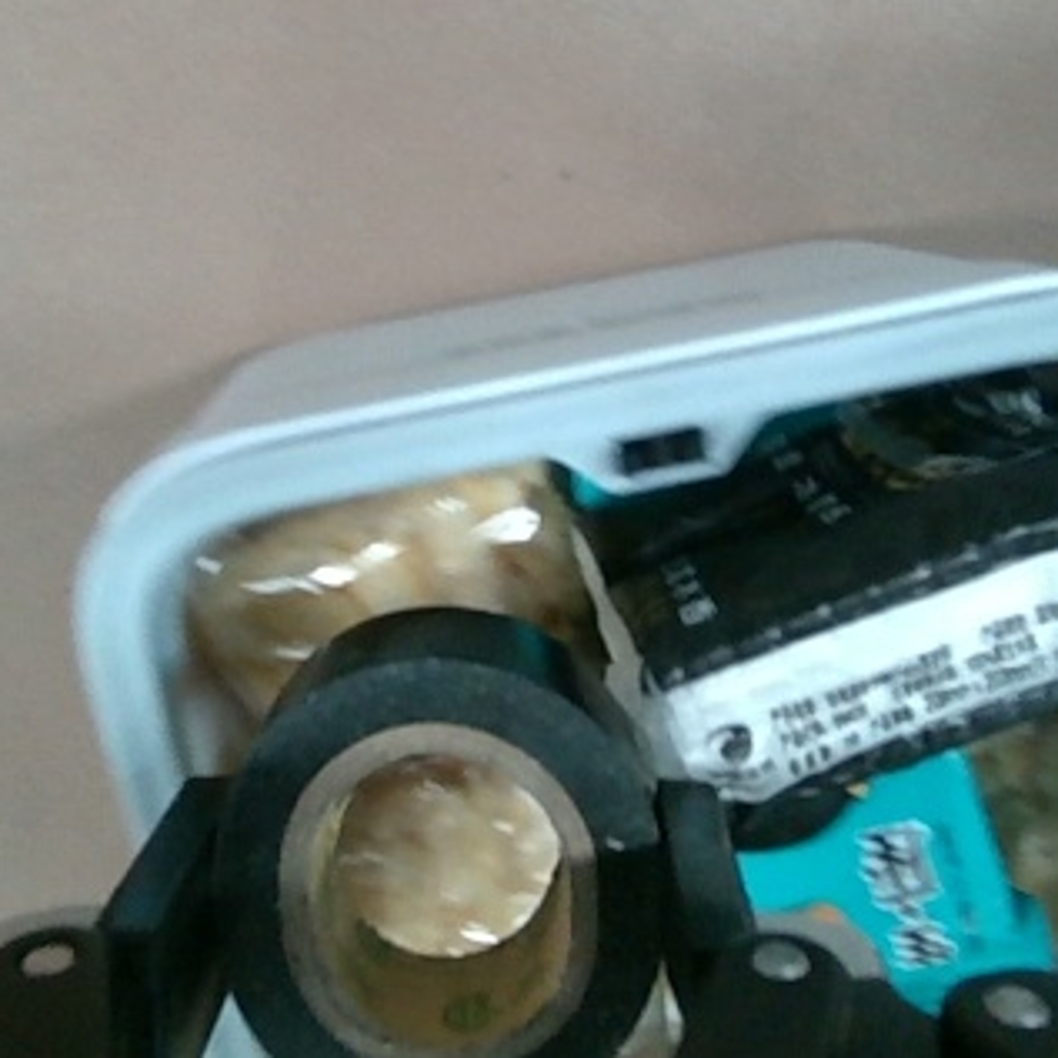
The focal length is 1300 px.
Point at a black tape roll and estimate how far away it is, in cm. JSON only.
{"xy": [425, 1042], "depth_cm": 14.4}
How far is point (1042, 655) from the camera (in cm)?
15.4
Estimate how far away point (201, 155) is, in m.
0.262
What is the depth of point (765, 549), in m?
0.162
